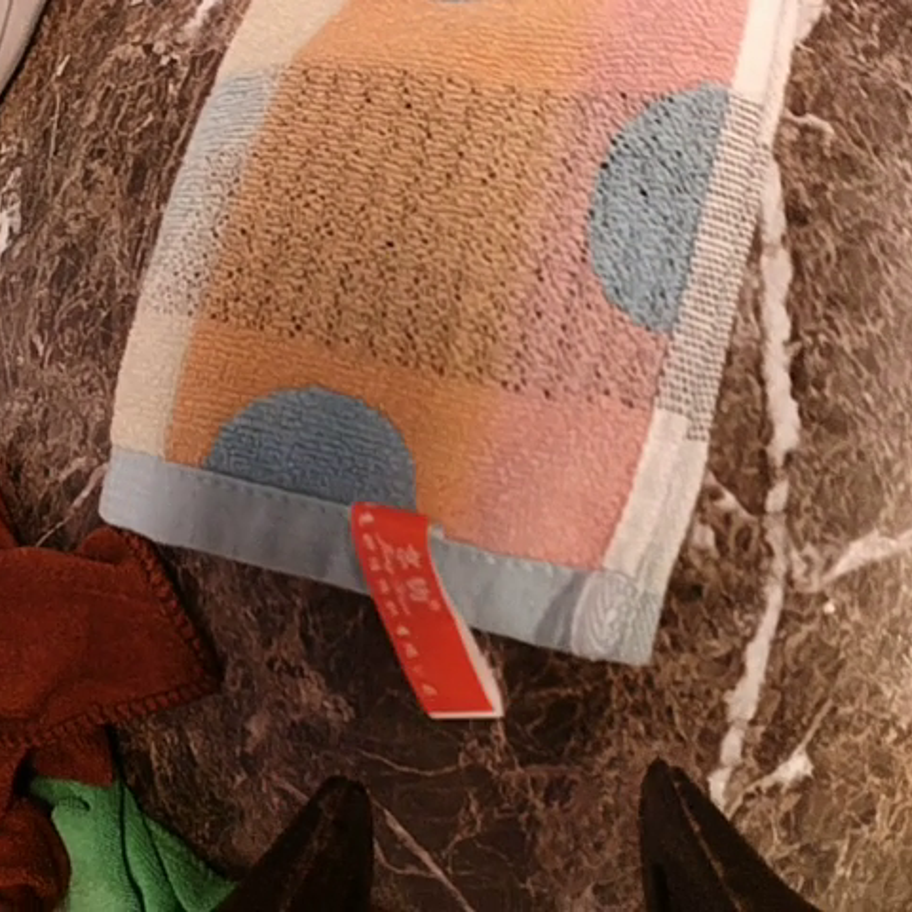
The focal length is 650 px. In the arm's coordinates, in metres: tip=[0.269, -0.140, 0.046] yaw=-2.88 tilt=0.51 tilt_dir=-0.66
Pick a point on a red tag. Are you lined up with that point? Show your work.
Red tag: pixel (441, 660)
Going straight down, the gripper lands at: (561, 718)
Offset right in the image: about -0.016 m
Offset up in the image: about 0.018 m
Image right, in the arm's axes = (cos(yaw), sin(yaw)) = (cos(-2.88), sin(-2.88)) = (-0.966, -0.259)
Image up, in the arm's axes = (-sin(yaw), cos(yaw)) = (0.259, -0.966)
Move = offset right * image right + offset up * image up = -0.016 * (-0.966, -0.259) + 0.018 * (0.259, -0.966) = (0.020, -0.013) m
New position = tip + move = (0.269, -0.140) + (0.020, -0.013) = (0.289, -0.153) m
Length of the move = sqrt(0.020^2 + (-0.013)^2) = 0.024 m
Lined up (within 0.02 m)? 0.024 >= 0.02, so no
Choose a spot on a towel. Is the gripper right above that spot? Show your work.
Towel: pixel (441, 289)
Going straight down, the gripper lands at: (561, 718)
Offset right in the image: about -0.021 m
Offset up in the image: about 0.085 m
Image right, in the arm's axes = (cos(yaw), sin(yaw)) = (cos(-2.88), sin(-2.88)) = (-0.966, -0.259)
Image up, in the arm's axes = (-sin(yaw), cos(yaw)) = (0.259, -0.966)
Move = offset right * image right + offset up * image up = -0.021 * (-0.966, -0.259) + 0.085 * (0.259, -0.966) = (0.042, -0.077) m
New position = tip + move = (0.269, -0.140) + (0.042, -0.077) = (0.311, -0.217) m
Length of the move = sqrt(0.042^2 + (-0.077)^2) = 0.088 m
Lined up (within 0.02 m)? 0.088 >= 0.02, so no
